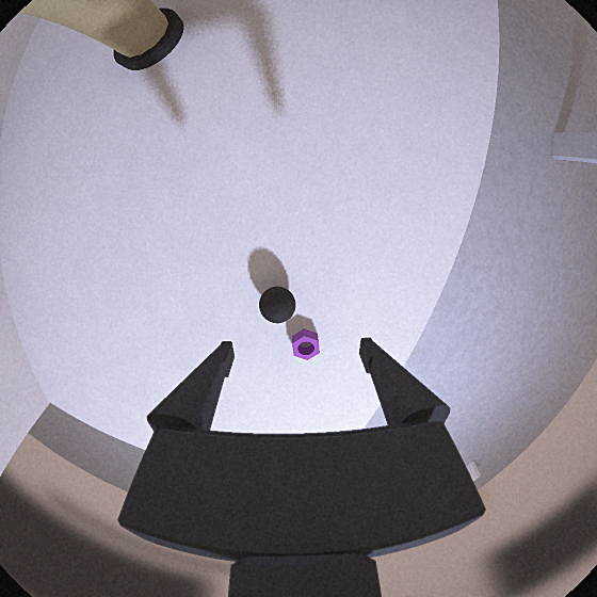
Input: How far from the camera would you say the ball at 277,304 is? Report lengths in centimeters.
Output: Seen from the camera, the ball at 277,304 lies at a depth of 24.8 centimeters.
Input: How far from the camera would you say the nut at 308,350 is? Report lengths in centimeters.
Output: Seen from the camera, the nut at 308,350 lies at a depth of 30.9 centimeters.
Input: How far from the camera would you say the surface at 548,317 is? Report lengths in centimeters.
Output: Seen from the camera, the surface at 548,317 lies at a depth of 122.3 centimeters.
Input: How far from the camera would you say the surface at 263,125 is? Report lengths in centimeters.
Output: Seen from the camera, the surface at 263,125 lies at a depth of 20.6 centimeters.
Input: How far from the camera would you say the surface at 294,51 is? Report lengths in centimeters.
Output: Seen from the camera, the surface at 294,51 lies at a depth of 16.8 centimeters.
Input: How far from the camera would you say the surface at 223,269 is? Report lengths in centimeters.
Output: Seen from the camera, the surface at 223,269 lies at a depth of 27.0 centimeters.
